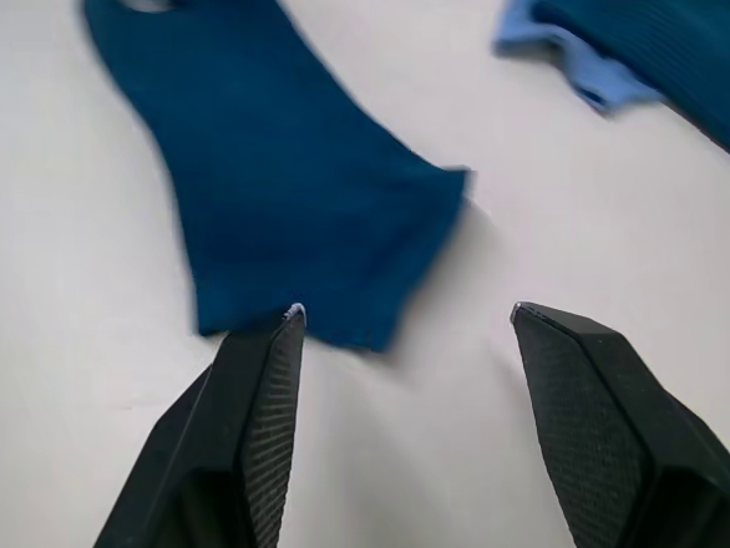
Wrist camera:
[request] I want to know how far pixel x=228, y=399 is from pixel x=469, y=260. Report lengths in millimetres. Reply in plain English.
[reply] Somewhere around 106 millimetres.
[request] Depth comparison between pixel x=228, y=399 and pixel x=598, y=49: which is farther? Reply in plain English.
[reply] pixel x=598, y=49
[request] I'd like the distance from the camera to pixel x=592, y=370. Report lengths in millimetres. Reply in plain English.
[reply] Maybe 69 millimetres.
